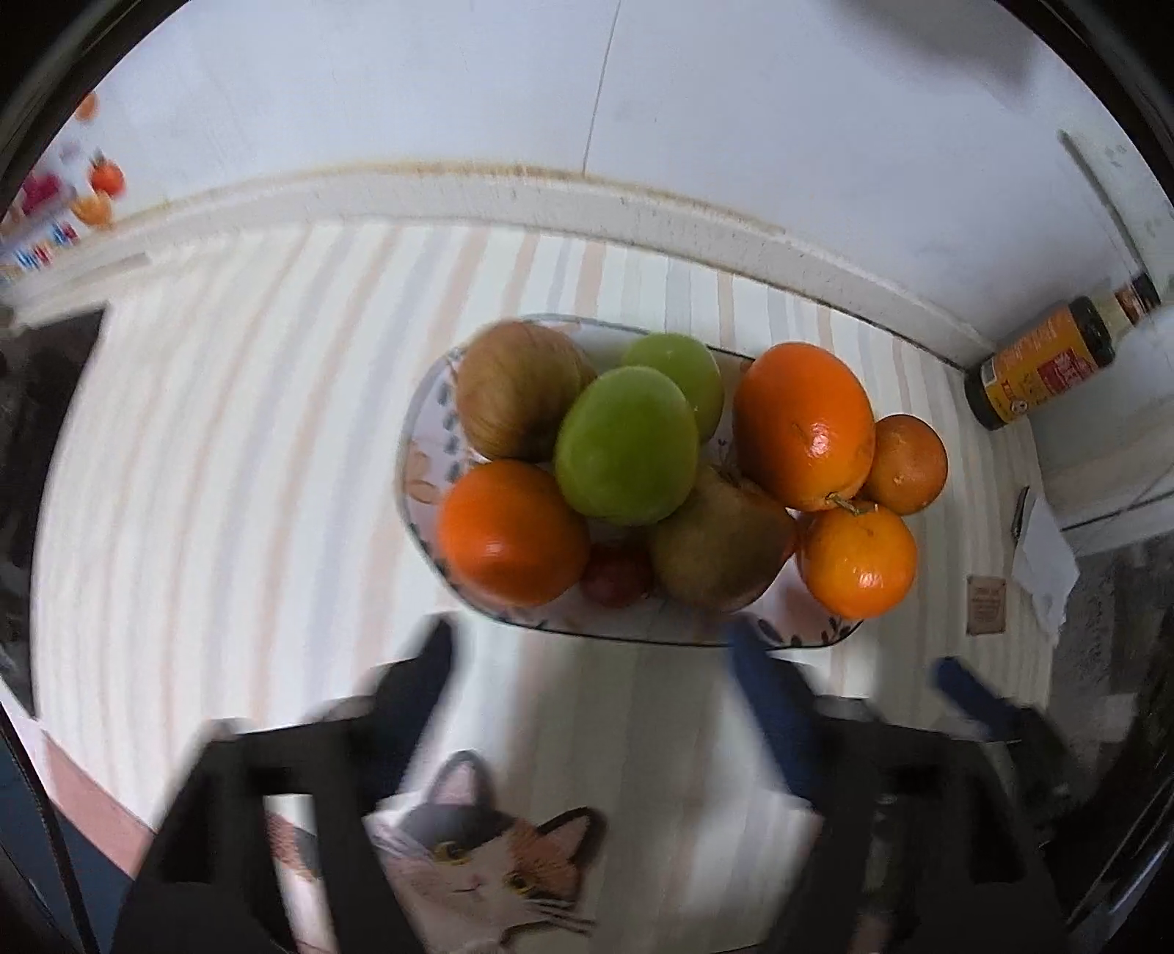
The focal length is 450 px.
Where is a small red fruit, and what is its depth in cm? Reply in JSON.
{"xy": [617, 577], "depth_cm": 18.7}
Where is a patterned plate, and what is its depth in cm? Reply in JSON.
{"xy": [624, 626], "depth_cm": 19.2}
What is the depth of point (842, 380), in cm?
18.0
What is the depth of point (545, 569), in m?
0.162
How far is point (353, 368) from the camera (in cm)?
22.8
